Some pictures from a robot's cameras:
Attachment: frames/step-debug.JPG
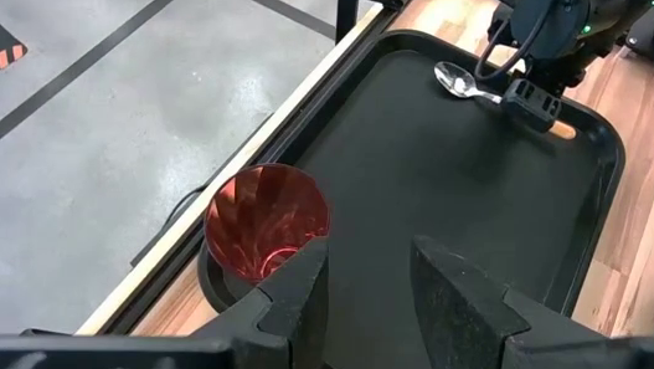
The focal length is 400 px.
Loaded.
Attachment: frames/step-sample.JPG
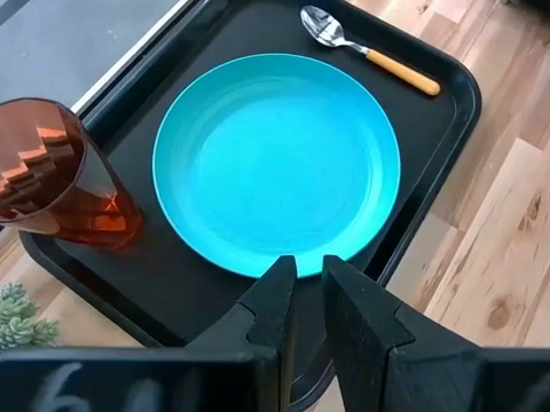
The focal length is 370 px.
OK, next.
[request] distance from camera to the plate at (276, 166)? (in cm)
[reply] around 41 cm
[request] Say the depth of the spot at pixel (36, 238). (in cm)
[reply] around 36 cm
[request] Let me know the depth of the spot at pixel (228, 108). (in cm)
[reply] around 43 cm
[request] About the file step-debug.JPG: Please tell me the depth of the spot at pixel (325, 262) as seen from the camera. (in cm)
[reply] around 9 cm
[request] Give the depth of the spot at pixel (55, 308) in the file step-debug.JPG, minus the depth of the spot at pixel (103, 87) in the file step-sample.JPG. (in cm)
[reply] 83 cm
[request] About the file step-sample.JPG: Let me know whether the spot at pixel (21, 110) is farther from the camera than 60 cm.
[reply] no
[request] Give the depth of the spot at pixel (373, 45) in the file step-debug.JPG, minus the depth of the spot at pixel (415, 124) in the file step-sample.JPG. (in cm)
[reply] 12 cm
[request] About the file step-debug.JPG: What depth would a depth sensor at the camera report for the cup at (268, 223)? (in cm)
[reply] around 36 cm
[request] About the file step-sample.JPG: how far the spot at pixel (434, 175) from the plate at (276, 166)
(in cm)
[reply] around 17 cm
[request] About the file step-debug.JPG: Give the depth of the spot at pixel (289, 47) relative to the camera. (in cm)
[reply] around 178 cm
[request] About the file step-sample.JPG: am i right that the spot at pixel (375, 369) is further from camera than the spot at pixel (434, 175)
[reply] no
